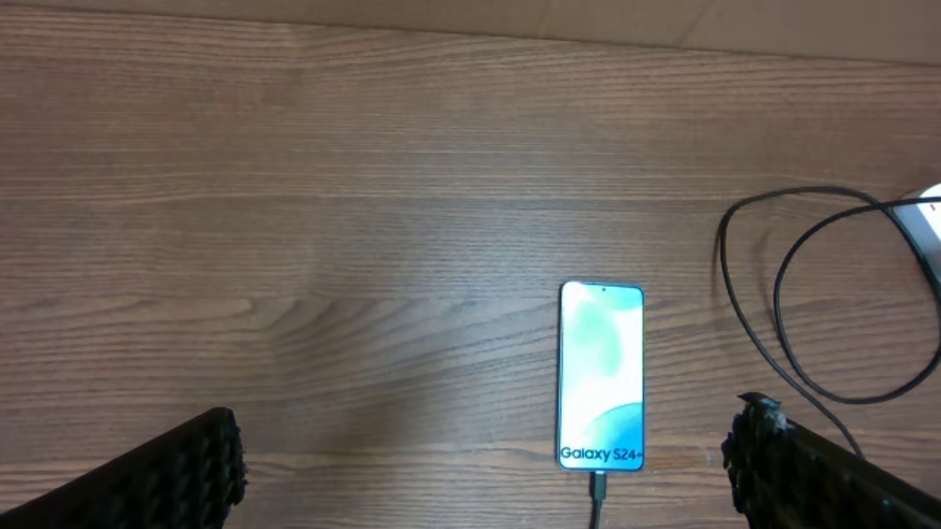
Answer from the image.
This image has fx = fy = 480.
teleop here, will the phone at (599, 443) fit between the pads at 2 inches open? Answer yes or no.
no
